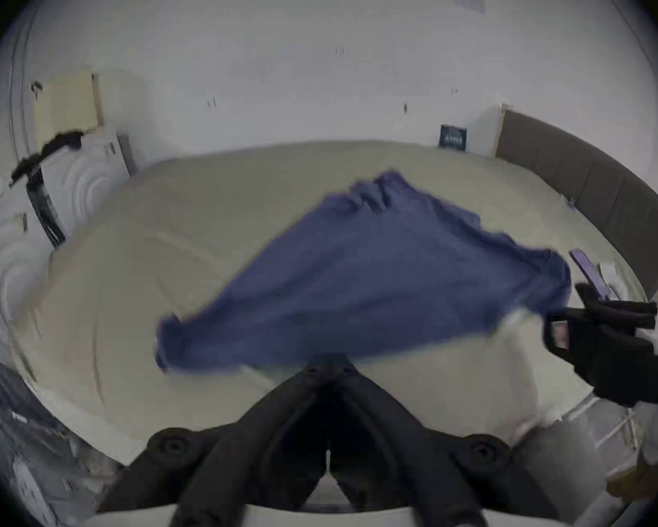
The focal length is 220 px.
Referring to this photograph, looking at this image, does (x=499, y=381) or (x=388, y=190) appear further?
(x=388, y=190)

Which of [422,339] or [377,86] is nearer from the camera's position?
[422,339]

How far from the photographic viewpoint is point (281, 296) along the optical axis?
0.882 feet

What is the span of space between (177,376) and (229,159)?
0.821m

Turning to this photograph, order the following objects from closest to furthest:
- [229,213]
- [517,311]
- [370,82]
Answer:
[517,311] < [229,213] < [370,82]

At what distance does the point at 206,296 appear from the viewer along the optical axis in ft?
0.925

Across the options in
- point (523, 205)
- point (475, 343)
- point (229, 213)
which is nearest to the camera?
point (475, 343)

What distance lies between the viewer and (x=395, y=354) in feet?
0.730

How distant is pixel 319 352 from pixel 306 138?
1076mm

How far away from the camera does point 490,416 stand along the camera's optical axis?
15.6 cm

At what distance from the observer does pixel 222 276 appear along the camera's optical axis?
1.015 ft

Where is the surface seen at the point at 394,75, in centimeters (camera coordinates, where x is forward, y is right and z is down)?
(79.9, 31.0, -90.1)

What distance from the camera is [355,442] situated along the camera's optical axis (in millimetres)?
73

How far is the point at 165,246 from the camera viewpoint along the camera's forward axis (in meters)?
0.364

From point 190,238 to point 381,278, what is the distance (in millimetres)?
354

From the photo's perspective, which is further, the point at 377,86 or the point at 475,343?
the point at 377,86

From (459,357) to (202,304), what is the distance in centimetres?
33.1

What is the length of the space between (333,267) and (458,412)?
23.5 cm

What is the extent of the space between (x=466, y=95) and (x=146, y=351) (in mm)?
1528

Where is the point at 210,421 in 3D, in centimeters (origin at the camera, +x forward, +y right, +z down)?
(16.6, -11.8, 15.5)

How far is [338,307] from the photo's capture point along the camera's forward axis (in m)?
0.259

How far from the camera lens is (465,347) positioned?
22.2 centimetres

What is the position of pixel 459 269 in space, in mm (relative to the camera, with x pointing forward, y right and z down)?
(300, 195, 8)
